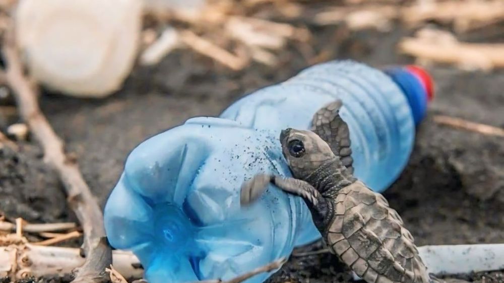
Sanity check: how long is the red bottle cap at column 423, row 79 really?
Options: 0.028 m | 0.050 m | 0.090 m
0.028 m
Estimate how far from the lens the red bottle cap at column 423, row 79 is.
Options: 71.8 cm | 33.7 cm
71.8 cm
